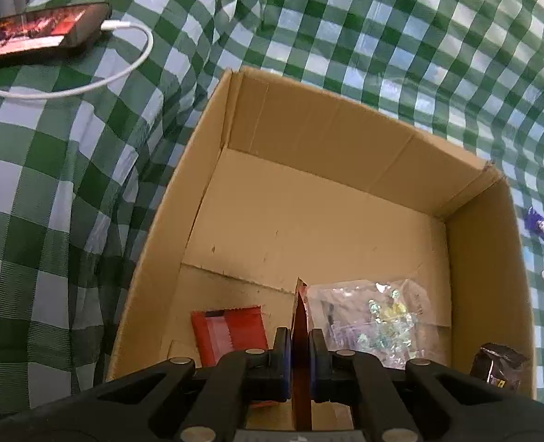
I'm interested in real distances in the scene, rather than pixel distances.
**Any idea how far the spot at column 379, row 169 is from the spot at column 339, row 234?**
7.8 centimeters

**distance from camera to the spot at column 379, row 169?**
33.3 centimeters

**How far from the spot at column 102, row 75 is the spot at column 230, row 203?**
16.5 centimeters

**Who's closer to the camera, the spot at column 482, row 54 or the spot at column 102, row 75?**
the spot at column 102, row 75

